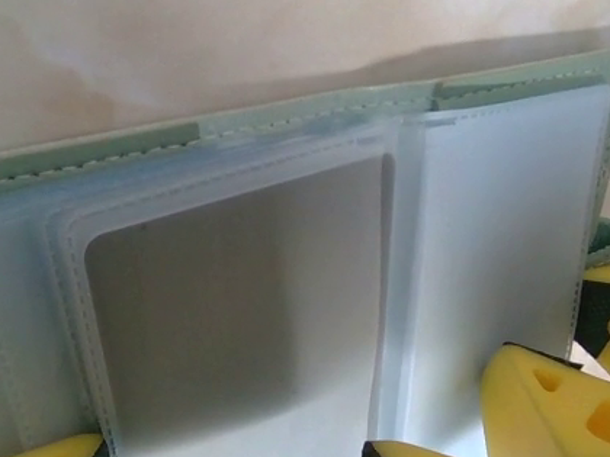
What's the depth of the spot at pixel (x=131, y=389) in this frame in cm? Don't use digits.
Nine centimetres
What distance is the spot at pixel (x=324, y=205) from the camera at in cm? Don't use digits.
Ten centimetres
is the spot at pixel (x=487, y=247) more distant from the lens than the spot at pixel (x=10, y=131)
Yep
